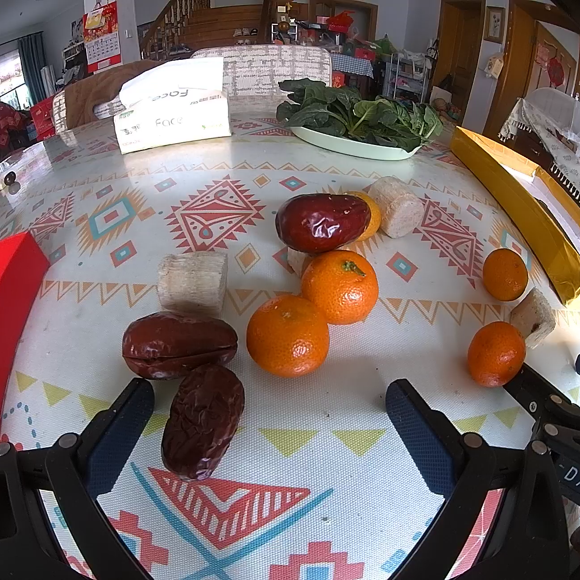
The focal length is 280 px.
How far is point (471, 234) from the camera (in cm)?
18.6
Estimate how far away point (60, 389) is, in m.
0.11
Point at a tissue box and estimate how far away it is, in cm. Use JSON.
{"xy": [181, 115], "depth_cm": 24.6}
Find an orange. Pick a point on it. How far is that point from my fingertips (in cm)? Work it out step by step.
Where the fingertips would meet: at (270, 372), depth ≈ 13.1 cm
Orange: at (287, 331), depth ≈ 10.2 cm
Ahead = object depth - fingertip depth = 10.2 - 13.1 = -2.9 cm
Right of the fingertips ≈ 0.7 cm
Down from the fingertips ≈ -2.3 cm
Total distance = √(ahead² + right² + down²) = √((-2.9)² + 0.7² + (-2.3)²) = 3.8 cm
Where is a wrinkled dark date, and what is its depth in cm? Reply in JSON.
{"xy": [208, 403], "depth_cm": 8.8}
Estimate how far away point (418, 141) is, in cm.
22.0
